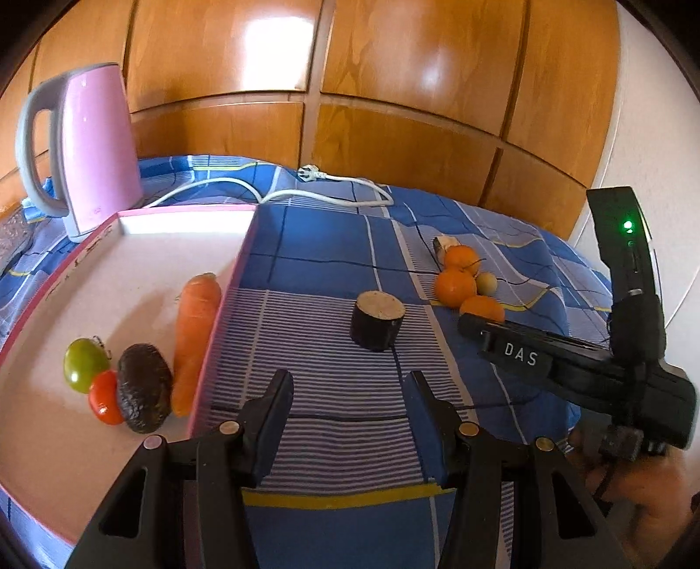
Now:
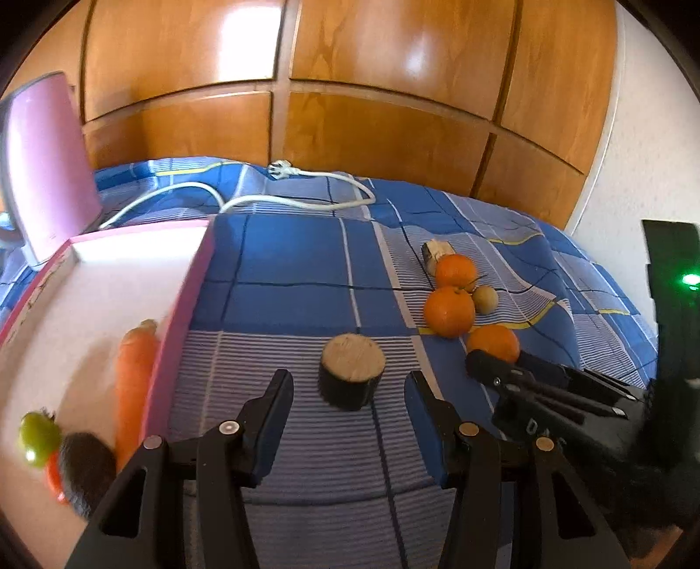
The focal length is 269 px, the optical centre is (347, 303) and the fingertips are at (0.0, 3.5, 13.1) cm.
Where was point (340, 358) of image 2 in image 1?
[369, 305]
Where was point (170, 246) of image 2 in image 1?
[219, 224]
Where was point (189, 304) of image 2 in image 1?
[240, 268]
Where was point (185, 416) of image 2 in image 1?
[237, 349]
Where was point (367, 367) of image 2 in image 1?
[391, 312]
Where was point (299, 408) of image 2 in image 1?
[334, 346]
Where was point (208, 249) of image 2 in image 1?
[254, 228]
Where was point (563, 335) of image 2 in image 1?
[554, 314]
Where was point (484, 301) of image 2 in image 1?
[485, 283]
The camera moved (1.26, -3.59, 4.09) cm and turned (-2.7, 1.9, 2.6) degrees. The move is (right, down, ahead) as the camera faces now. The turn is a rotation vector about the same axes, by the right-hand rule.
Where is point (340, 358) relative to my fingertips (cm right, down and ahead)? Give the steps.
In image 1: (369, 305)
Lens distortion: small
Without the rotation = (369, 305) rotated by (2.7, -1.9, -2.6) degrees = (360, 292)
Shift in y = 292 - 358 = -66 px
Pixels from centre = 292 - 303 = -11 px
Depth = (focal length · move down - pixels from centre · move ahead) / shift = (269 · (-3.59) - (-11) · 4.09) / (-66) = (-965.71 - (-44.99)) / (-66) = -920.72 / (-66) = 14.0 cm
Right of the camera = (x - centre x) · depth / focal length = (340 - 347) · 14.0 / 269 = -0.4 cm
Down from the camera = (y - centre y) · depth / focal length = (358 - 303) · 14.0 / 269 = 2.9 cm
Offset = (right, down, depth) - fingertips = (-0.4, 2.9, 14.0) - (0.0, 3.5, 13.1) = (-0.4, -0.6, 0.9) cm
Between the fingers? maybe
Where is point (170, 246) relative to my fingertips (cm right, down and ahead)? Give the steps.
In image 1: (219, 224)
Lens distortion: too large to triangulate
Depth by eye ≈ 20.4 cm
Right of the camera ≈ -16.2 cm
Down from the camera ≈ -5.2 cm
Offset = (right, down, depth) - fingertips = (-16.2, -5.2, 20.4) - (0.0, 3.5, 13.1) = (-16.2, -8.7, 7.3) cm
Between the fingers? no
